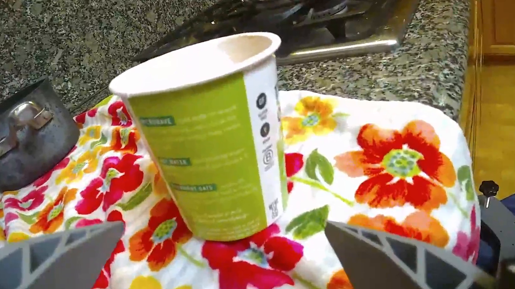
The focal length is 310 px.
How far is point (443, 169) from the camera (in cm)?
16.3
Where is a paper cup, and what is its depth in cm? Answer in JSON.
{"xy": [202, 105], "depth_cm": 12.3}
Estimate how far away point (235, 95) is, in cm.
12.5
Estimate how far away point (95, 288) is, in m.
0.180
